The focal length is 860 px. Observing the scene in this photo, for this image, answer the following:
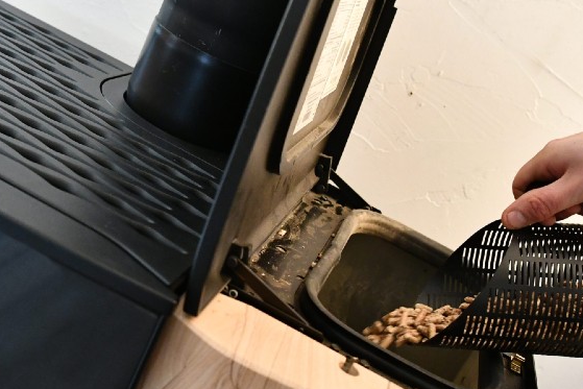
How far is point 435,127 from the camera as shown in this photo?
1278 mm

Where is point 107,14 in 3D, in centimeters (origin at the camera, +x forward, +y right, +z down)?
(138, -30, -29)

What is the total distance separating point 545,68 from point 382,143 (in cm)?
25

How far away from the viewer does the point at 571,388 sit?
138 cm

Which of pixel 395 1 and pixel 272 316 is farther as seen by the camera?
pixel 395 1

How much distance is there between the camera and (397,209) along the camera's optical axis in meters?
1.32

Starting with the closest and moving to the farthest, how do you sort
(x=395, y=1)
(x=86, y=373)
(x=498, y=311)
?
1. (x=86, y=373)
2. (x=498, y=311)
3. (x=395, y=1)

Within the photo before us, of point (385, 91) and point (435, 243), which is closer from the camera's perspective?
point (435, 243)

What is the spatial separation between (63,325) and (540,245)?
46cm

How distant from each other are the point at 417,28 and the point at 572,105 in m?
0.24

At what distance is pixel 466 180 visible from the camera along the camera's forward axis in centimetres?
128

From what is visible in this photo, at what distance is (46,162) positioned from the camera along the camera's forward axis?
769 millimetres

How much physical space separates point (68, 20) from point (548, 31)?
75 cm

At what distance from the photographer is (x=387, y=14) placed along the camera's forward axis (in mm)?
1082

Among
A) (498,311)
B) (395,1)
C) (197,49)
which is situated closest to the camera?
(498,311)

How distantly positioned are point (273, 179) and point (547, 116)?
570 mm

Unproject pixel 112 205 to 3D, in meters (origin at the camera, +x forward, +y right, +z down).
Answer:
(0.75, -0.16, 0.01)

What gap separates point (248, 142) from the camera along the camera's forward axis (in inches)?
25.4

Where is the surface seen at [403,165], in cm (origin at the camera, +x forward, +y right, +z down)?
(130, 17, -4)

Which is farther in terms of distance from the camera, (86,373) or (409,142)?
(409,142)

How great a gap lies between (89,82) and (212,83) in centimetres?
19

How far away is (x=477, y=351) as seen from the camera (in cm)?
95

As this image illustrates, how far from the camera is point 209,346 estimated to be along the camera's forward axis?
0.65 meters
